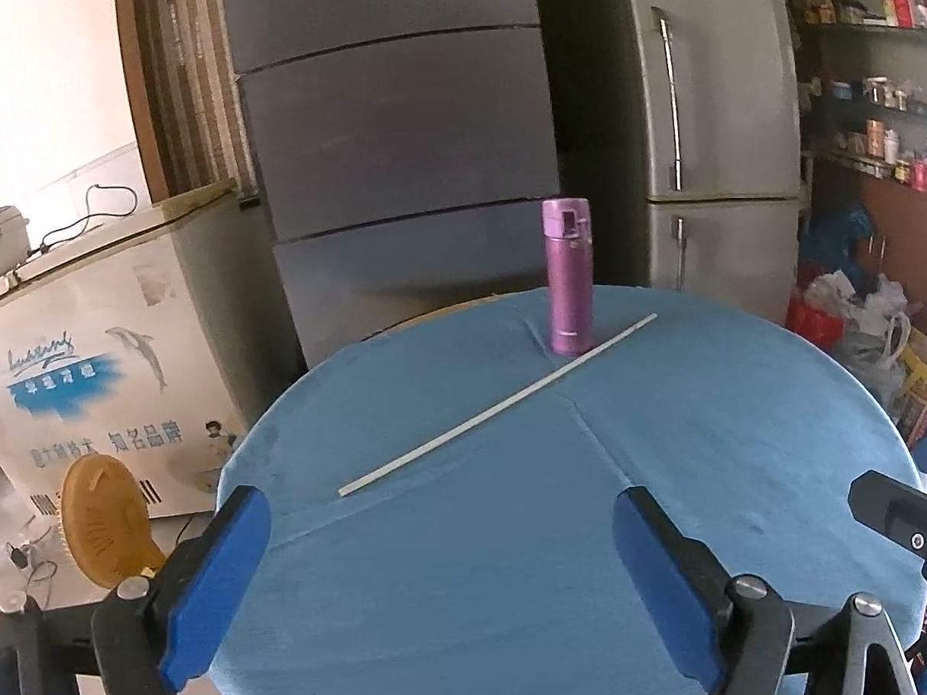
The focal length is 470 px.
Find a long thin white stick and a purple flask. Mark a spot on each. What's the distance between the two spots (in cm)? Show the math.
Long thin white stick: at (498, 403), depth ≈ 57.1 cm
Purple flask: at (566, 287), depth ≈ 60.0 cm
Gap in the image plane ≈ 17.8 cm
Depth gap = 60.0 − 57.1 = 2.9 cm
Total distance = √(gap in the image plane² + depth gap²) = √(17.8² + 2.9²) = 18.0 cm
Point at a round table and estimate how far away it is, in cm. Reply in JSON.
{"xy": [705, 451], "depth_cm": 43.3}
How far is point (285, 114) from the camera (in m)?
0.71
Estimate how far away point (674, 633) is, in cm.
7.2
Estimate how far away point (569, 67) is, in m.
1.16
